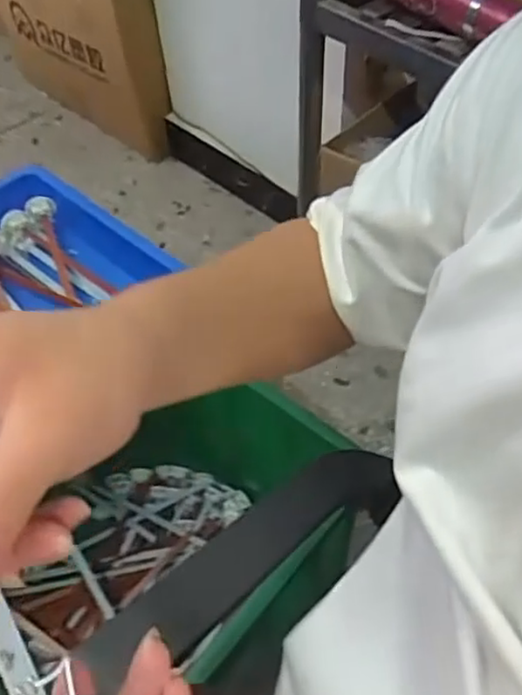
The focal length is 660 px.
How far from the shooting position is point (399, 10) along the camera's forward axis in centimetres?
86.9

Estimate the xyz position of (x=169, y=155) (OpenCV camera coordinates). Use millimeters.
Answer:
(-233, -498, 1730)

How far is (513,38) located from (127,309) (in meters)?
0.19

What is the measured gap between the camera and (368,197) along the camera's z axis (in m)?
0.34

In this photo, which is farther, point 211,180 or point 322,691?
point 211,180

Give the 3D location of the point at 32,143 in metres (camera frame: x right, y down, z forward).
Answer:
(-0.586, -0.531, 1.764)

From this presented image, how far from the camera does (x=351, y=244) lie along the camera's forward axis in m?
0.36

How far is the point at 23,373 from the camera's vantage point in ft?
0.73

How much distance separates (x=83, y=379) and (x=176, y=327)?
0.07m

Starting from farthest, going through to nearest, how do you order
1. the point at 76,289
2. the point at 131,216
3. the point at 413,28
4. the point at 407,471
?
the point at 131,216
the point at 76,289
the point at 413,28
the point at 407,471

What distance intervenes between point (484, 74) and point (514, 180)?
0.06 meters

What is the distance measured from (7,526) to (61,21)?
1635mm

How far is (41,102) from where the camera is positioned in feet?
6.38

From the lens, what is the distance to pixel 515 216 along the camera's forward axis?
23.9 centimetres

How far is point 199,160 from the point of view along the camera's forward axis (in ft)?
5.56

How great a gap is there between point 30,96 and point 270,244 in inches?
71.57

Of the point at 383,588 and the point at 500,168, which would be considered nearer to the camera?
the point at 500,168

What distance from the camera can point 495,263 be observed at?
0.808 ft

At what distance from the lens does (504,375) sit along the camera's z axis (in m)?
0.25

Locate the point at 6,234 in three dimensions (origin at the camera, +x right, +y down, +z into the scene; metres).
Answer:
(-0.341, -0.154, 0.927)

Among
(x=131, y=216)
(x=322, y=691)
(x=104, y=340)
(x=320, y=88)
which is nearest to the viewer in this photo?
(x=104, y=340)

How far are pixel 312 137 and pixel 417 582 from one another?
91.1 cm

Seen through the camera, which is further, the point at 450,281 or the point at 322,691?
the point at 322,691
